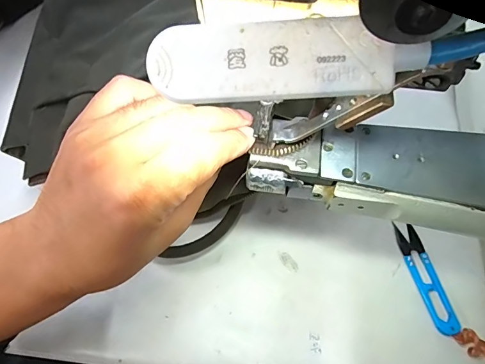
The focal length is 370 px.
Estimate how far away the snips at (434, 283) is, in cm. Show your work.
Opposite edges: (393, 222), (448, 336)
Real span ≈ 11.1 cm
Span in the image = √((448 − 393)² + (336 − 222)²) = 127 px
Depth = focal length × real span / span in the image = 370 × 11.1 / 127 = 32.3 cm
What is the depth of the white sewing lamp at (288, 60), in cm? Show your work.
Opposite edges: (146, 68), (430, 52)
Real span ≈ 9.1 cm
Span in the image = √((430 − 146)² + (68 − 52)²) = 284 px
Depth = focal length × real span / span in the image = 370 × 9.1 / 284 = 11.9 cm
